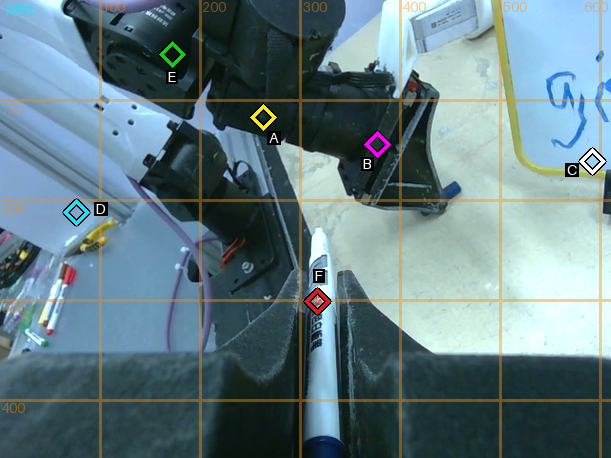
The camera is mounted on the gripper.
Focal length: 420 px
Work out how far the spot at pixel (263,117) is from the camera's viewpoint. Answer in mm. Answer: 280 millimetres
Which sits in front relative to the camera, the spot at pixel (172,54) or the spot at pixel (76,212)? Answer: the spot at pixel (172,54)
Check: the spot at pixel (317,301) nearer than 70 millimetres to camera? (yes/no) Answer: no
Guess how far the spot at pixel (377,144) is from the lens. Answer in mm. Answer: 294 millimetres
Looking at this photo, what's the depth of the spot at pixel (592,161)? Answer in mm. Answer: 276 millimetres
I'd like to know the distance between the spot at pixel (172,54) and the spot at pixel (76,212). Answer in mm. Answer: 851 millimetres
